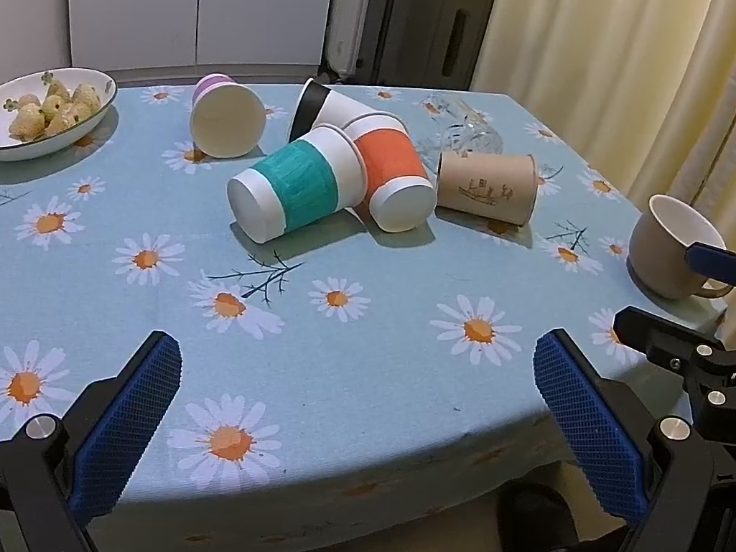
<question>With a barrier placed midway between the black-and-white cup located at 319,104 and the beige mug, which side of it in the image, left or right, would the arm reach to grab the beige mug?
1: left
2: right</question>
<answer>2</answer>
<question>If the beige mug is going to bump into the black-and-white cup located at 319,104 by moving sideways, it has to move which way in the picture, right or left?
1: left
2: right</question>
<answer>1</answer>
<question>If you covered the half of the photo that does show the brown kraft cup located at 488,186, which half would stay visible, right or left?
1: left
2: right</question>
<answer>1</answer>
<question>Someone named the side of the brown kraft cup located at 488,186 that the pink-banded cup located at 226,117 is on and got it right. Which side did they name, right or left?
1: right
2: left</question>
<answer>2</answer>
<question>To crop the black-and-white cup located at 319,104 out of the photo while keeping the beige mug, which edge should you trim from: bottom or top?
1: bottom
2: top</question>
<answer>2</answer>
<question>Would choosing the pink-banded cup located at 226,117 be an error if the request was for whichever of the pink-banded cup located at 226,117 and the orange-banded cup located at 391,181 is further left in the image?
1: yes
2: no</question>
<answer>2</answer>
